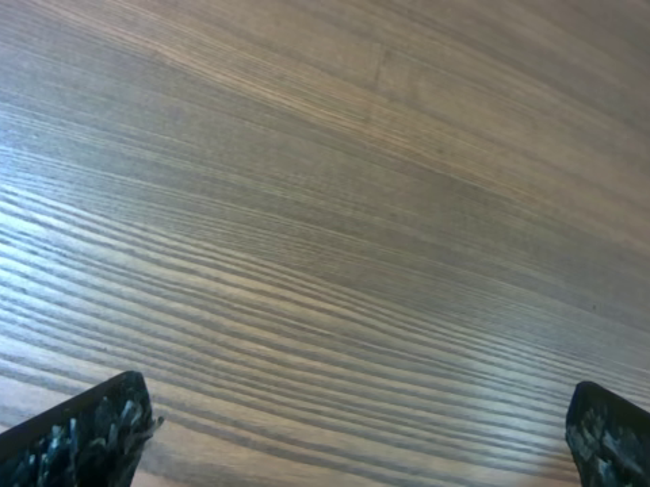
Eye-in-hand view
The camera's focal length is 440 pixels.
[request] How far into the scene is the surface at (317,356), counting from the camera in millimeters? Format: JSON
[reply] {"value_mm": 295}
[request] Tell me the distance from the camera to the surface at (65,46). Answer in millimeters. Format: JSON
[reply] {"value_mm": 307}
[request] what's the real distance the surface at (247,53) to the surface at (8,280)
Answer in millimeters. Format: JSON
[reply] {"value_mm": 222}
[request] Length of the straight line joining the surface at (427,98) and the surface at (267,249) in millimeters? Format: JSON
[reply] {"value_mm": 205}
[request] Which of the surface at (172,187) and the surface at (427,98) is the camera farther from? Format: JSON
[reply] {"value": "surface at (427,98)"}
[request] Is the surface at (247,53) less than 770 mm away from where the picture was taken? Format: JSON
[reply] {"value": true}
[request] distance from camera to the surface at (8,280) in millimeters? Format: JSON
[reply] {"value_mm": 260}
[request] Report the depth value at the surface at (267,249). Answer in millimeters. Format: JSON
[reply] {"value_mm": 306}
